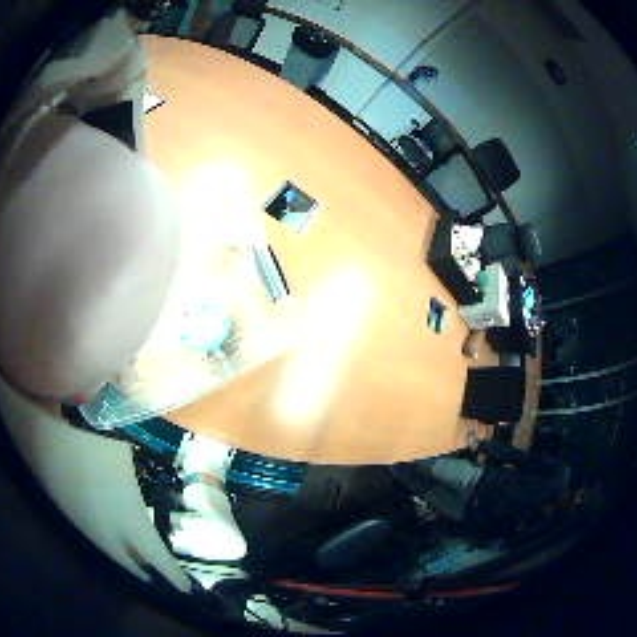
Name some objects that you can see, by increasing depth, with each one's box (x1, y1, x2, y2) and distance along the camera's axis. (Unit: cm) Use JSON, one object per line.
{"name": "dark photo card", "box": [265, 180, 316, 231], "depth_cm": 61.5}
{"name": "black box", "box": [427, 218, 483, 305], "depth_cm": 83.5}
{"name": "white box", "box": [459, 263, 510, 329], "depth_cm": 85.6}
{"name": "black office chair", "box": [395, 119, 457, 178], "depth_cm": 208.0}
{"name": "black office chair", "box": [427, 138, 520, 223], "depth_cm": 209.6}

